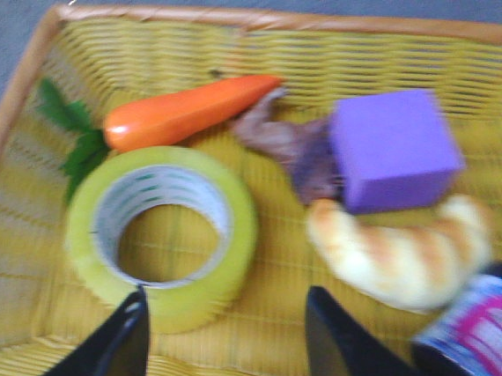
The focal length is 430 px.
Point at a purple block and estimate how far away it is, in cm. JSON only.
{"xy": [392, 147], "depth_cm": 27.2}
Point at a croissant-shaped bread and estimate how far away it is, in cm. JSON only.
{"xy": [401, 251], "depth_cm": 25.9}
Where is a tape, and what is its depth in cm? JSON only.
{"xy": [162, 234], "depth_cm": 31.0}
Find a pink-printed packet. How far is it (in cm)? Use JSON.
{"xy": [466, 340], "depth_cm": 22.5}
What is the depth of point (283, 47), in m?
0.335
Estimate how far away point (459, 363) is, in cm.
21.7
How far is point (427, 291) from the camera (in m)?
0.250
